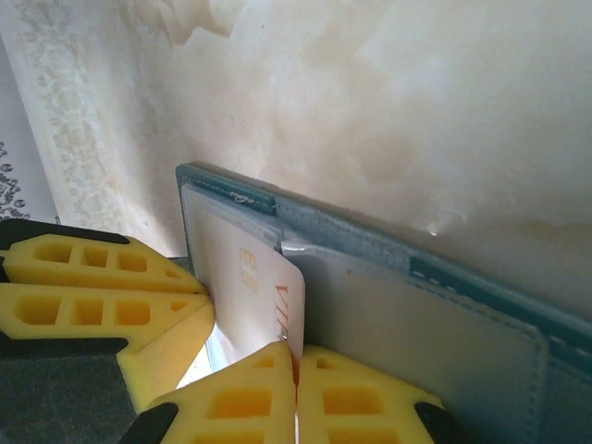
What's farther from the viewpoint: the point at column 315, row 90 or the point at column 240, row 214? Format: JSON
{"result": "point at column 240, row 214"}

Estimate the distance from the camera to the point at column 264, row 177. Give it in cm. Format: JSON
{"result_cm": 9.8}

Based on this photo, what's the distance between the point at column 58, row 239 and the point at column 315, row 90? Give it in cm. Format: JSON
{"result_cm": 10.1}

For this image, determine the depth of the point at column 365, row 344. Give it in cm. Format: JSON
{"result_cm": 7.8}

